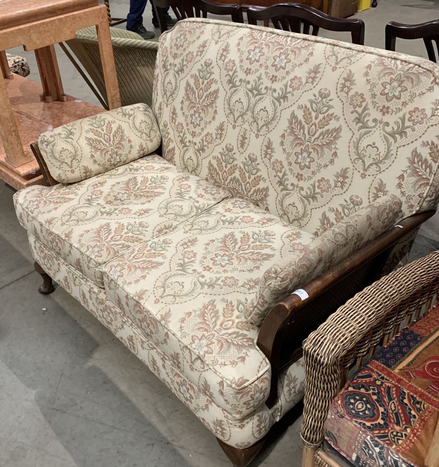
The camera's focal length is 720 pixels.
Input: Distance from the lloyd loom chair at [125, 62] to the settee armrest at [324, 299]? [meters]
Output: 1.60 meters
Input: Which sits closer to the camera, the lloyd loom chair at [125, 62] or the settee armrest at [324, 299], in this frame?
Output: The settee armrest
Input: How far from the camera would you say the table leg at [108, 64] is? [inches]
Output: 115 inches
